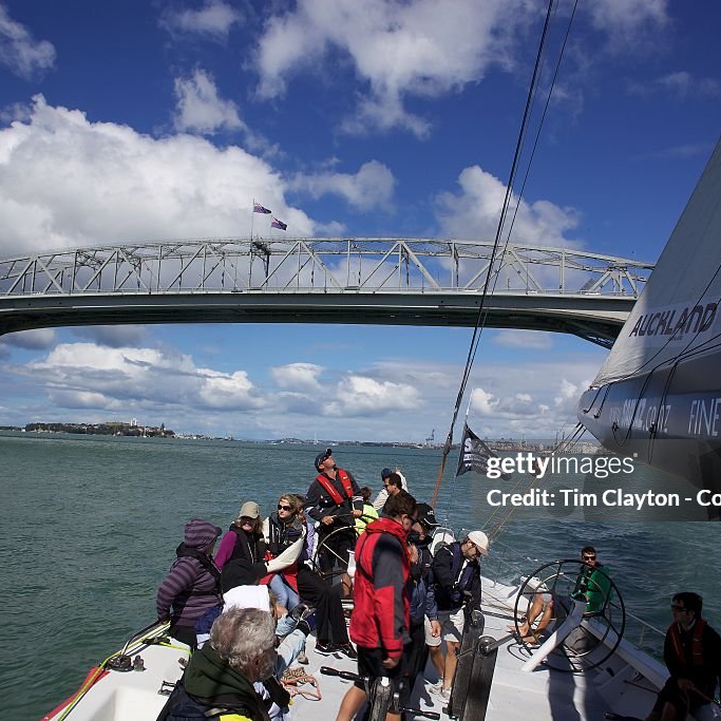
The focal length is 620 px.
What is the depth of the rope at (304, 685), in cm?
507.8
